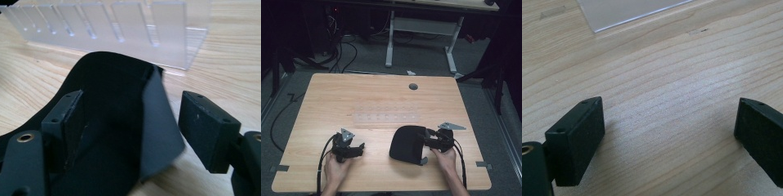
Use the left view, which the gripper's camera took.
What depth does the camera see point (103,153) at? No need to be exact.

Around 13 centimetres.

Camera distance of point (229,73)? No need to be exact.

Roughly 16 centimetres from the viewpoint.

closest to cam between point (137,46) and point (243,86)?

Point (243,86) is closer.

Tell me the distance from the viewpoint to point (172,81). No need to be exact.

The depth is 17 centimetres.

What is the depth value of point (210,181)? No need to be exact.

I'd estimate 12 centimetres.

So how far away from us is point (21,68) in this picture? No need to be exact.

Close to 26 centimetres.

